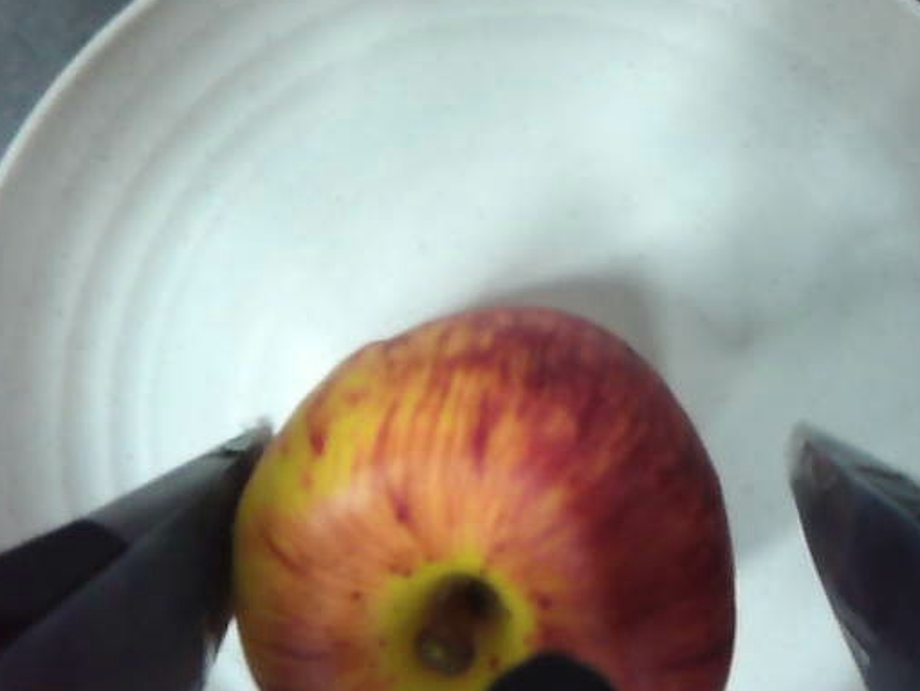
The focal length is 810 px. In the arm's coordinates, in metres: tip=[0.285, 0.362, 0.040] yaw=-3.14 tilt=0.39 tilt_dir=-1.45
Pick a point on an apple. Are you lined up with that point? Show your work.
Apple: pixel (486, 511)
Going straight down, the gripper lands at: (536, 446)
Gap right in the picture ≈ -0.004 m
Gap up in the picture ≈ -0.001 m
Picture right, in the arm's axes = (cos(yaw), sin(yaw)) = (cos(-3.14), sin(-3.14)) = (-1.000, -0.002)
Picture up, in the arm's axes = (-sin(yaw), cos(yaw)) = (0.002, -1.000)
Move = gap right · picture right + gap up · picture up = -0.004 · (-1.000, -0.002) + (-0.001) · (0.002, -1.000) = (0.004, 0.001) m
New position = tip + move = (0.285, 0.362) + (0.004, 0.001) = (0.289, 0.363) m
Distance to move = √(0.004² + 0.001²) = 0.004 m
Lined up (within 0.02 m)? 0.004 < 0.02, so yes
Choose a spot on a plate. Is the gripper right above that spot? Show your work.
Plate: pixel (486, 78)
Going straight down, the gripper lands at: (536, 446)
Gap right in the picture ≈ -0.011 m
Gap up in the picture ≈ 0.065 m
Picture right, in the arm's axes = (cos(yaw), sin(yaw)) = (cos(-3.14), sin(-3.14)) = (-1.000, -0.002)
Picture up, in the arm's axes = (-sin(yaw), cos(yaw)) = (0.002, -1.000)
Move = gap right · picture right + gap up · picture up = -0.011 · (-1.000, -0.002) + 0.065 · (0.002, -1.000) = (0.011, -0.065) m
New position = tip + move = (0.285, 0.362) + (0.011, -0.065) = (0.296, 0.297) m
Distance to move = √(0.011² + (-0.065)²) = 0.066 m
Lined up (within 0.02 m)? 0.066 ≥ 0.02, so no
